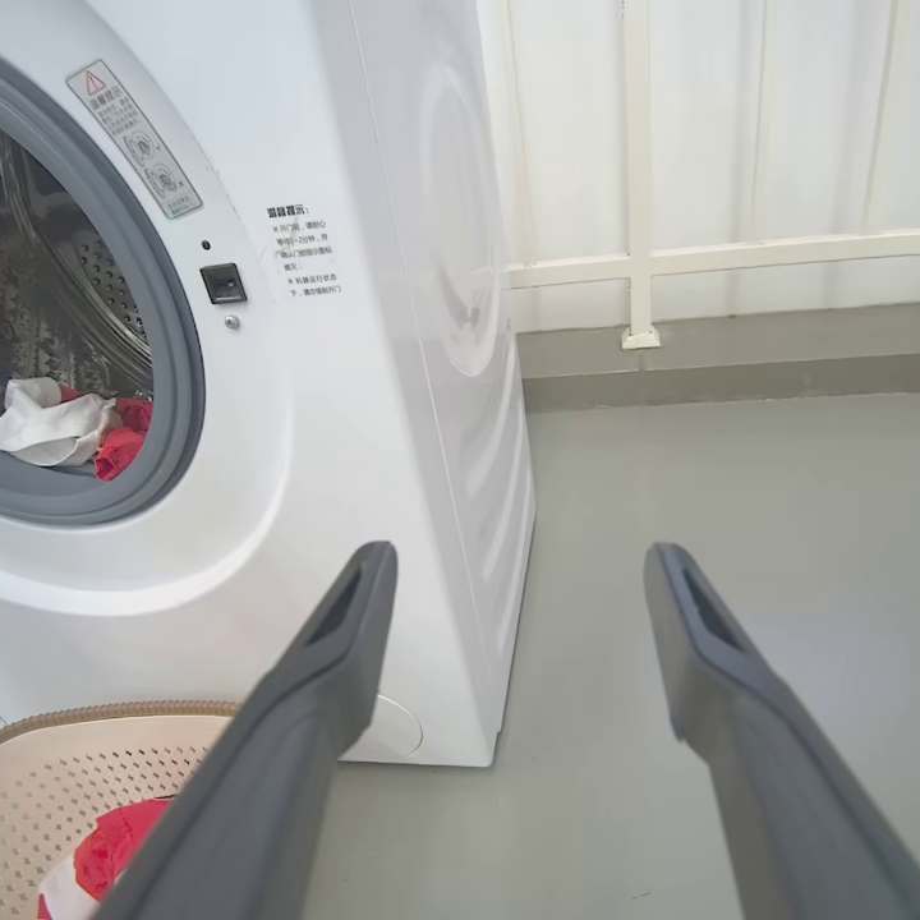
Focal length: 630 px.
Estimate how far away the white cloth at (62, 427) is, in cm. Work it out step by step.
Physical span ≈ 7.8 cm
Edges: (5, 410), (101, 439)
Span in pixels = sqrt((101 - 5)^2 + (439 - 410)^2) = 100 px
Distance from the camera = focal length * physical span / span in pixels = 630 * 7.8 / 100 = 49.1 cm
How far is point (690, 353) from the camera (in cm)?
104.4
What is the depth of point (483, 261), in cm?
54.9
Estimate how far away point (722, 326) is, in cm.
112.1
